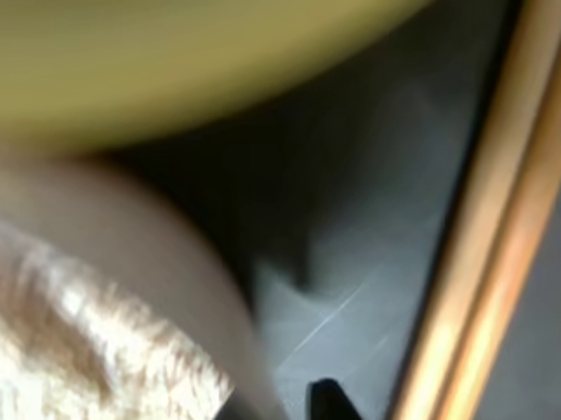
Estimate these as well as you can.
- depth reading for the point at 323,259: 0.107 m
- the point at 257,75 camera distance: 0.092 m
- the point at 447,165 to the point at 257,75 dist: 0.037 m
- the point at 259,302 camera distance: 0.111 m
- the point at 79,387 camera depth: 0.112 m
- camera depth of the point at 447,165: 0.100 m
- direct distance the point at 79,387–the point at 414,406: 0.069 m
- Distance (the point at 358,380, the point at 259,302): 0.029 m
